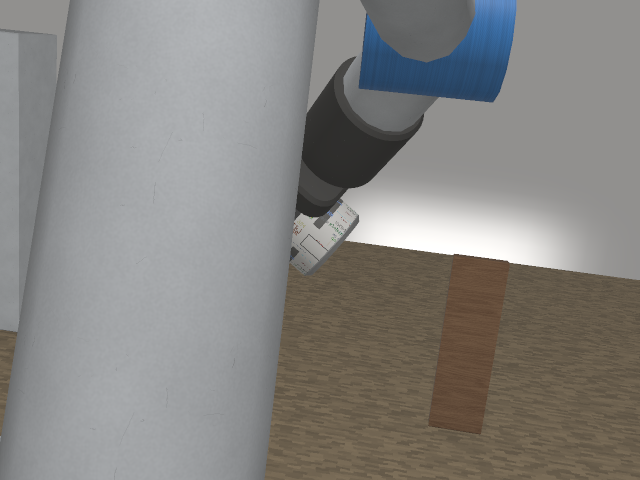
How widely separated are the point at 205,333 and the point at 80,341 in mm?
25

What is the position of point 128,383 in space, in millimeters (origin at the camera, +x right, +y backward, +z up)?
(-39, -154, -29)

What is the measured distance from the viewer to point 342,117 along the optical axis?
528 millimetres

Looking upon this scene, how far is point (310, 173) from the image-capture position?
1.920 ft

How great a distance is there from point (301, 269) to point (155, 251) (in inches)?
20.56

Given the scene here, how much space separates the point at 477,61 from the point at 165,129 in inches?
12.94

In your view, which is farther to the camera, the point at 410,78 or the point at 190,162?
the point at 410,78

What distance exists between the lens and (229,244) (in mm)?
163

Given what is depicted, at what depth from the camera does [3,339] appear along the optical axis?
282.1 cm

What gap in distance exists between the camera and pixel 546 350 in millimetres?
3257

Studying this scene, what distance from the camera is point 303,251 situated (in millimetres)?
662

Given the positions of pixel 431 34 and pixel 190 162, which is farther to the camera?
pixel 431 34

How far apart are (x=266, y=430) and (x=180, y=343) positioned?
1.38 inches

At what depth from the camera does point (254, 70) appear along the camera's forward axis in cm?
16.9

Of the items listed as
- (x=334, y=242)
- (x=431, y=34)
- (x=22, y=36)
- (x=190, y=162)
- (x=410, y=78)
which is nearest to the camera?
(x=190, y=162)

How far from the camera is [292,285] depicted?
376.0 cm

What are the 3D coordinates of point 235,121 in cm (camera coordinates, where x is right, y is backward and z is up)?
(-1.8, -16.5, 2.6)

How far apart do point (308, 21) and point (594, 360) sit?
3.276 m

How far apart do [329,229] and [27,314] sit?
19.45 inches

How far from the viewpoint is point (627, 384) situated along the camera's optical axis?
117.82 inches

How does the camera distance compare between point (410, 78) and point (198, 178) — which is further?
point (410, 78)

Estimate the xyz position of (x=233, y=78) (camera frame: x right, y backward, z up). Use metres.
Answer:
(-0.019, -0.166, 0.035)

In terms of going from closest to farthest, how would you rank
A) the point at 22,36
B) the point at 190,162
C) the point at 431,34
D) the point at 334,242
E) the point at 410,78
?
the point at 190,162 → the point at 431,34 → the point at 410,78 → the point at 334,242 → the point at 22,36
